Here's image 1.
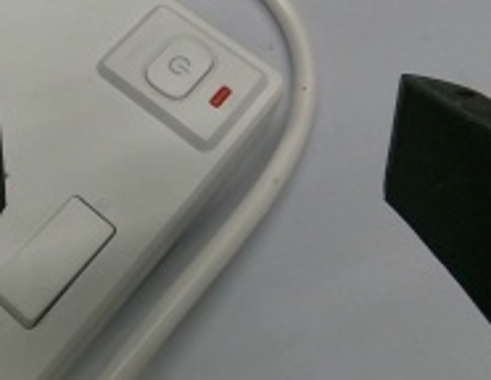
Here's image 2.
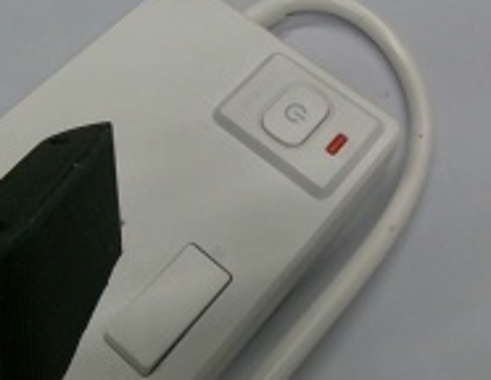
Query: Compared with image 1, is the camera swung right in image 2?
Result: no
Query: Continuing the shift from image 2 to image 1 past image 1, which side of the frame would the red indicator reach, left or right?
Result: left
